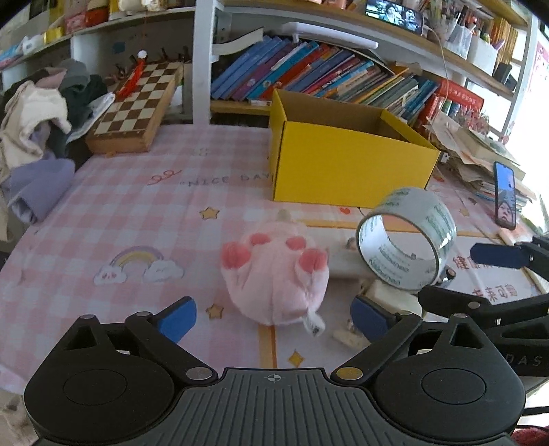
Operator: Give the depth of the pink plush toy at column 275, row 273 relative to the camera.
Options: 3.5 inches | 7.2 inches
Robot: 7.2 inches
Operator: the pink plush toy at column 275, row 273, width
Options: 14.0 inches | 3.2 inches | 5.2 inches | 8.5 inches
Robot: 3.2 inches
